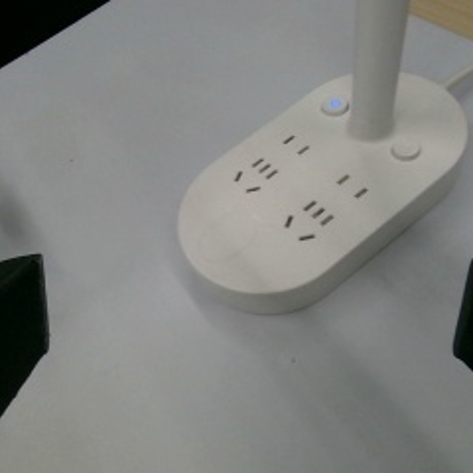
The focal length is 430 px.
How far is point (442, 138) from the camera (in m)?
0.229
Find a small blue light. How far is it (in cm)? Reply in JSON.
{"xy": [334, 105], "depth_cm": 25.7}
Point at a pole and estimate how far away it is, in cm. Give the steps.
Location: (379, 60)
Opposite edges: (354, 68), (399, 70)
Span in the image = sqrt((399 - 354)**2 + (70 - 68)**2) = 45 px
Real span ~ 2.2 cm
Distance = focal length * real span / span in the image = 430 * 2.2 / 45 = 21.0 cm
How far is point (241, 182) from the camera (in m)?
0.246
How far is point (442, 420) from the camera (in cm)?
18.7
